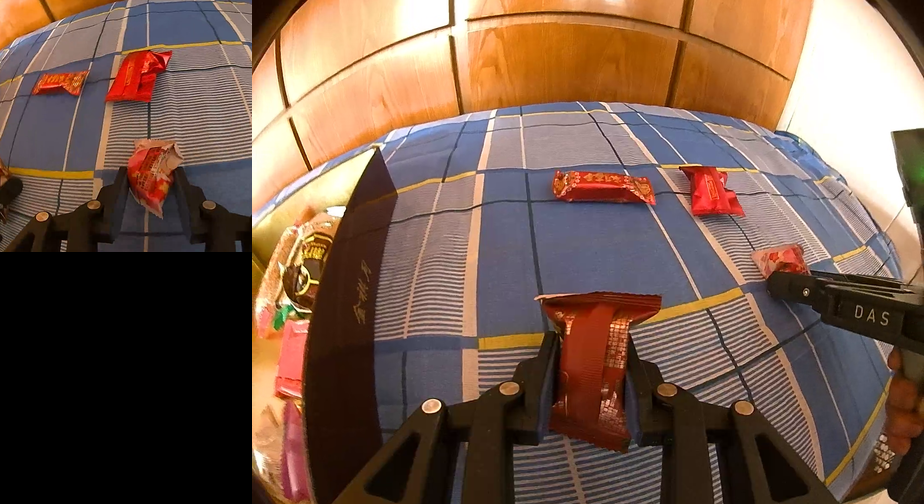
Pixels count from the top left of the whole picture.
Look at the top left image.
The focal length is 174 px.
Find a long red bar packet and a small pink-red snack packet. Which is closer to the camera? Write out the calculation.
Long red bar packet: pixel (60, 83), depth ≈ 18.3 cm
Small pink-red snack packet: pixel (152, 174), depth ≈ 9.8 cm
Compare the depths: 9.8 < 18.3
Closer: small pink-red snack packet
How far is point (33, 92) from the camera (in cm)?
20.7
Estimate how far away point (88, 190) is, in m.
0.13
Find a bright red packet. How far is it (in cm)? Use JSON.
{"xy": [139, 77], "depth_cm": 16.3}
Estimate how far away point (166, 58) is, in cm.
17.9
